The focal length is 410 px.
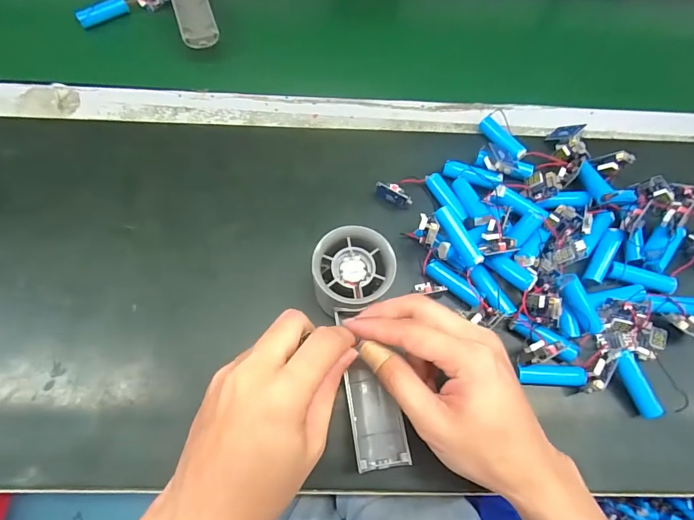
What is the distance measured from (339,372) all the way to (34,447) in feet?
0.73

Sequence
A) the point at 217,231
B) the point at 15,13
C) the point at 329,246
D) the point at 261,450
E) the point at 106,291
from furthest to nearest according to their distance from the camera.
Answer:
the point at 15,13 → the point at 217,231 → the point at 106,291 → the point at 329,246 → the point at 261,450

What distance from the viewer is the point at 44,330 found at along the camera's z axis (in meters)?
0.30

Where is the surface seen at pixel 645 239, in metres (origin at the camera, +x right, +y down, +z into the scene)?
(0.249, -0.017, 0.344)

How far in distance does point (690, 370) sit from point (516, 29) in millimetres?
985

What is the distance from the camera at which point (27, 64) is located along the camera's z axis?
1519 mm

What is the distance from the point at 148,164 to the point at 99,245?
0.08 m

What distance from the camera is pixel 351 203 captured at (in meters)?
0.36

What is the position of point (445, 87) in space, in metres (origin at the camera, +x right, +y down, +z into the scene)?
(0.285, -0.500, 1.200)

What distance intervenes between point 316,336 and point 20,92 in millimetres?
390

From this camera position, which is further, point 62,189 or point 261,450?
point 62,189

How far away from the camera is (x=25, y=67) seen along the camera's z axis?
4.999 feet

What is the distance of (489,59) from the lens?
112.0cm

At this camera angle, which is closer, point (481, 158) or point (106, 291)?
point (106, 291)

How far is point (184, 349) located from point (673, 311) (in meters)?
0.38

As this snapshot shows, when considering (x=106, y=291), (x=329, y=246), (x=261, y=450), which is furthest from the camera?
(x=106, y=291)

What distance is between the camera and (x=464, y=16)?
111.3cm

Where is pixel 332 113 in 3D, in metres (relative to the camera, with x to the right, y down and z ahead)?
(-0.014, -0.140, 0.393)

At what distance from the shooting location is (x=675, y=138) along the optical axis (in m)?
0.41

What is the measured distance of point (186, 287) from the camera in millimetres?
325

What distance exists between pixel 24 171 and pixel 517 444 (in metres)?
0.45

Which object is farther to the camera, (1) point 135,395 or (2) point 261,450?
(1) point 135,395

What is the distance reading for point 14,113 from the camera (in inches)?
14.75
